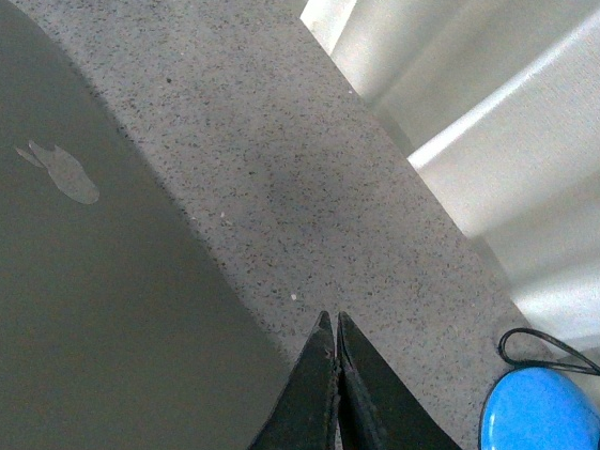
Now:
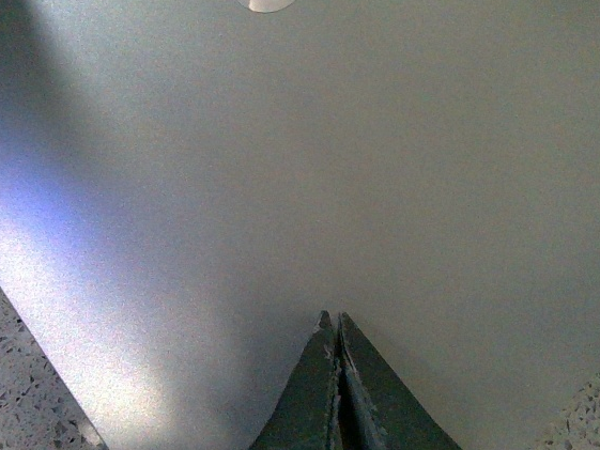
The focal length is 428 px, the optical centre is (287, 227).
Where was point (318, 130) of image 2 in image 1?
[1, 406]
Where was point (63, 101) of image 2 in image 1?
out of view
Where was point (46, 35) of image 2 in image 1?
out of view
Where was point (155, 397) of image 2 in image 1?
out of view
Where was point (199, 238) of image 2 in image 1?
out of view
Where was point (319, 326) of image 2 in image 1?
on the gripper
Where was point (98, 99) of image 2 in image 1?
out of view
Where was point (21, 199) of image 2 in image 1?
out of view
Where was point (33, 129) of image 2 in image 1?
out of view
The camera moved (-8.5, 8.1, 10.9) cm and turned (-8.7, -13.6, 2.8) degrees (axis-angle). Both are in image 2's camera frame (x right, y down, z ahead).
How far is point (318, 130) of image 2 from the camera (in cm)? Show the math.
Match in image 1: (1, 406)
Lens distortion: small
Corrected for the turn = (1, 406) rotated by (8.7, 13.6, -2.8) degrees = (145, 328)
Disparity in y = 328 − 130 = 198 px
Pixels from centre = 328 − 227 = 101 px
Depth = (focal length × move down − pixels from centre × move ahead) ÷ disparity = (428 × 8.1 − 101 × 10.9) ÷ 198 = (3466.8 − 1100.9) ÷ 198 = 2365.9 ÷ 198 = 11.9 cm
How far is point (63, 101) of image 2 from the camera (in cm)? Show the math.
Match in image 1: out of view, so can't triangulate
Depth by eye ≈ 10.9 cm
